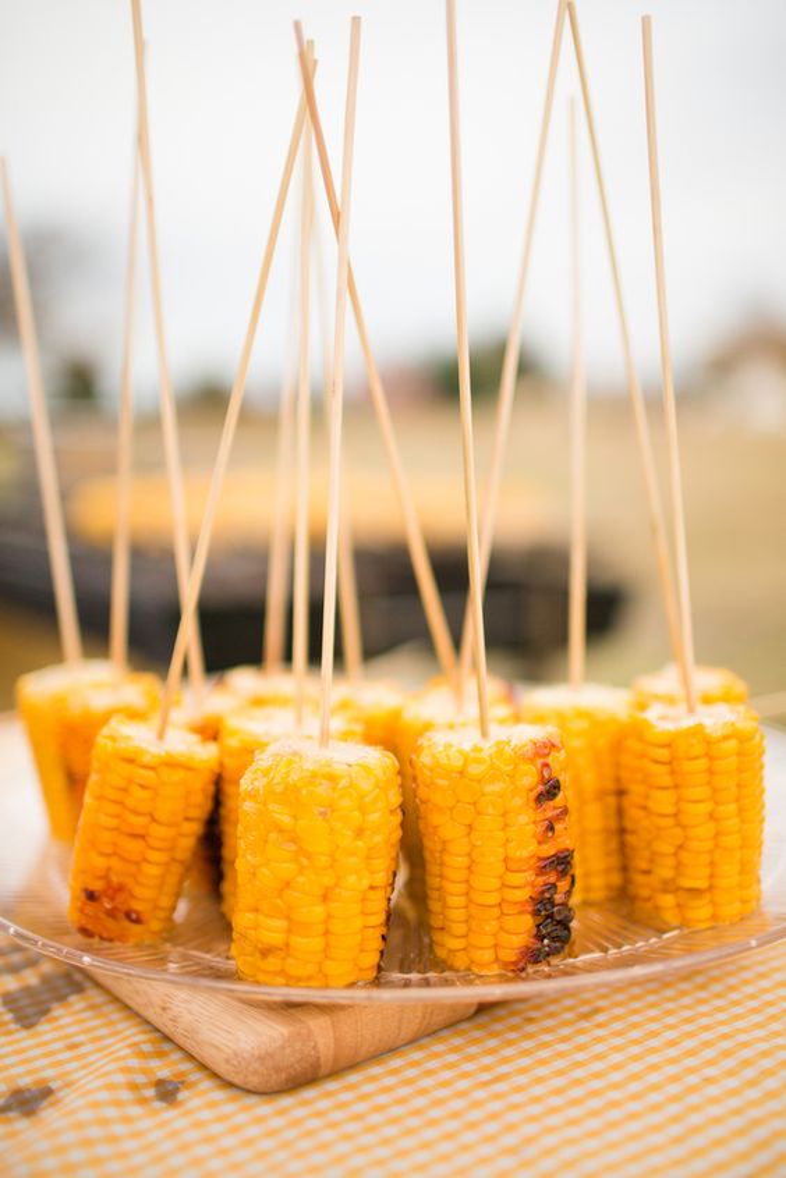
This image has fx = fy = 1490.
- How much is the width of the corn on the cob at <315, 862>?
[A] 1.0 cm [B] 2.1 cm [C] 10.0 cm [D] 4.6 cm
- [D]
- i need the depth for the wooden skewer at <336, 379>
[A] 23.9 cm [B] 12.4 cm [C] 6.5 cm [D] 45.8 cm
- [D]
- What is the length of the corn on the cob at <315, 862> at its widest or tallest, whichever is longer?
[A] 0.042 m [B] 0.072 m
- [B]
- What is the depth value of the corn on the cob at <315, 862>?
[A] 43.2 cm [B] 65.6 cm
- [A]
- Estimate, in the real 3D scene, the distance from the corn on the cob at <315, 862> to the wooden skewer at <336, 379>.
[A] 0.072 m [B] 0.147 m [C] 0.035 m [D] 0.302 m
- [B]
